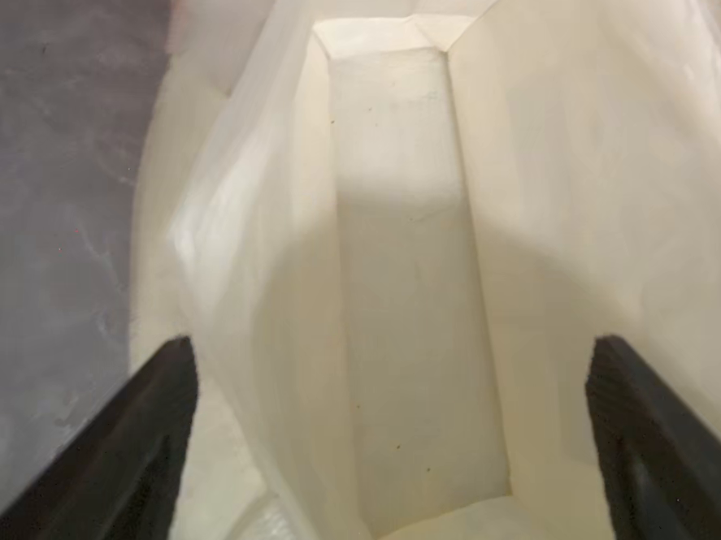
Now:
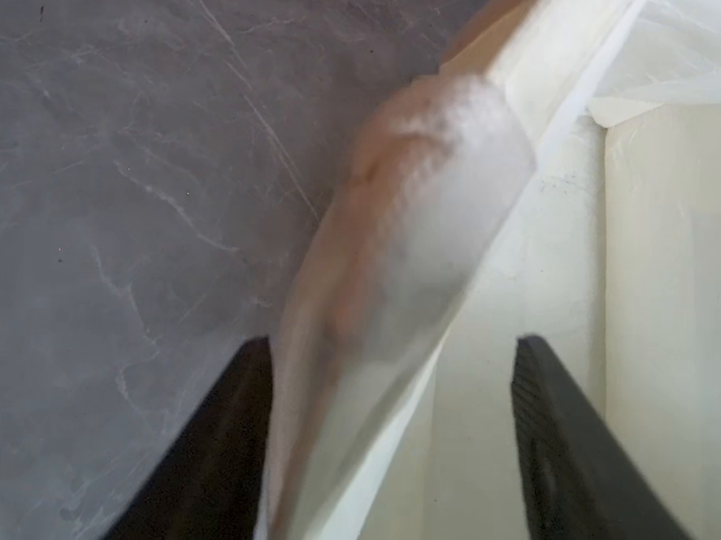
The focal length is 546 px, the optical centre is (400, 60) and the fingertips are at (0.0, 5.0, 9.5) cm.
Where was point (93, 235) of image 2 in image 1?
[79, 215]
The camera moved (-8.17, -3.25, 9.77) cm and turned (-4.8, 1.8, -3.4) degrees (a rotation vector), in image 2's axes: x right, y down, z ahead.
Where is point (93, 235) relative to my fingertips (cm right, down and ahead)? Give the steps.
In image 1: (79, 215)
Lens distortion: small
Without the rotation = (79, 215) rotated by (4.8, -1.8, 3.4) degrees = (54, 149)
Disparity in y = 149 - 235 = -86 px
Pixels from centre = 149 - 60 = 89 px
Depth = (focal length * move down - pixels from centre * move ahead) / disparity = (546 * (-3.25) - 89 * 9.77) / (-86) = (-1774.5 - 869.53) / (-86) = -2644.03 / (-86) = 30.7 cm
Right of the camera ~ -17.3 cm
Down from the camera ~ 9.3 cm
From the fingertips = (right, down, depth) - fingertips = (-17.3, 9.3, 30.7) - (0.0, 5.0, 9.5) = (-17.3, 4.3, 21.2) cm
Between the fingers? no
